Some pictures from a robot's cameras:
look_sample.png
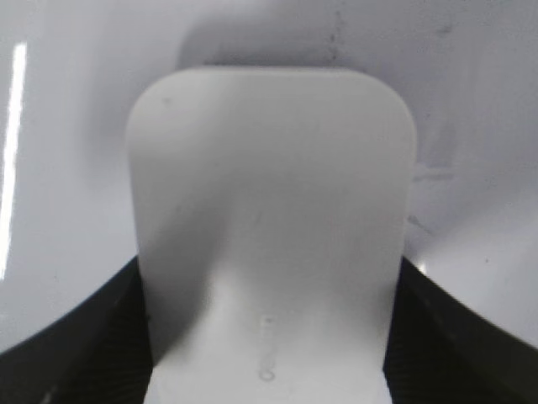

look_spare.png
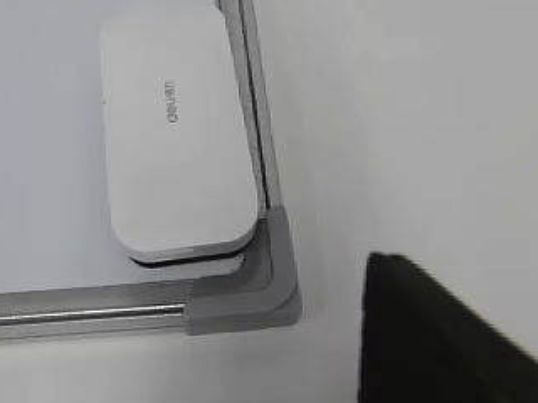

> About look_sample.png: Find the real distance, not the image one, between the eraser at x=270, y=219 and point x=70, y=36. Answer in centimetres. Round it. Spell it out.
seven centimetres
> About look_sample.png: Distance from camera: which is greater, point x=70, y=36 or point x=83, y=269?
point x=83, y=269
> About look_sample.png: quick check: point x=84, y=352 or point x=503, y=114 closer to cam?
point x=84, y=352
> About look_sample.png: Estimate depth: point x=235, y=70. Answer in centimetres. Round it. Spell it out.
nine centimetres
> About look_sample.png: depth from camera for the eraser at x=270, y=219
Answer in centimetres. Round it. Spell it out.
nine centimetres
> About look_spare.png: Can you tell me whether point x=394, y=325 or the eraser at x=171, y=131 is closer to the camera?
point x=394, y=325
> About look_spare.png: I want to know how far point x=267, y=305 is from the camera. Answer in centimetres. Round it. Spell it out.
thirty-three centimetres
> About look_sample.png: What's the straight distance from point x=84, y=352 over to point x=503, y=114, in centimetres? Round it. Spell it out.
eleven centimetres
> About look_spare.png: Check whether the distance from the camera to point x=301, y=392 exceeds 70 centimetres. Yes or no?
no
